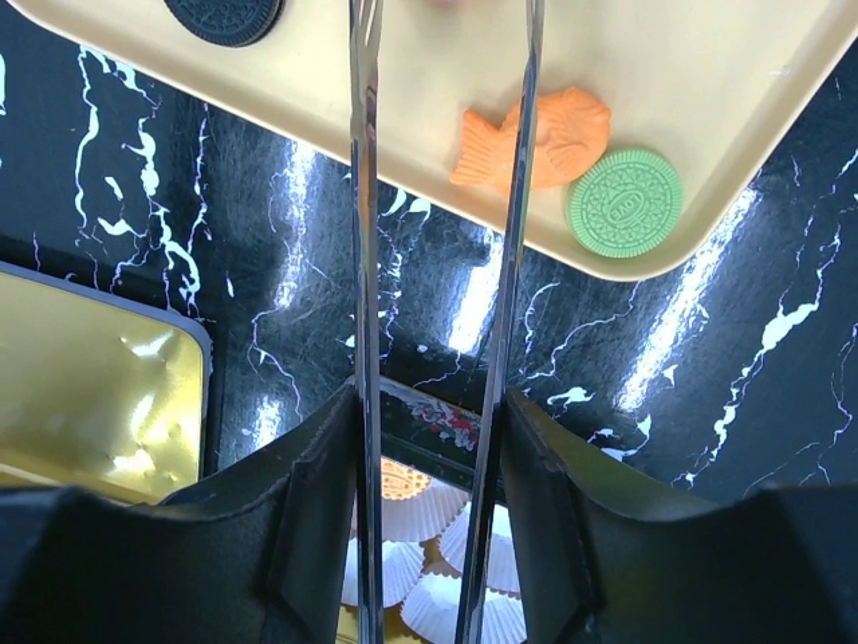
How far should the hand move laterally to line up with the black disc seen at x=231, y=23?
left: 74 millimeters
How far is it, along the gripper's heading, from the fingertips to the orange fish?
about 99 millimeters
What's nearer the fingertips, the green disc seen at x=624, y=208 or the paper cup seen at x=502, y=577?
the green disc
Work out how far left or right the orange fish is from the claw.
right: 53 millimeters
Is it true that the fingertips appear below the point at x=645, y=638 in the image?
no
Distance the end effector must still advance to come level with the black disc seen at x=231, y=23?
about 133 millimeters
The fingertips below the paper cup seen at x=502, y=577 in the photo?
no
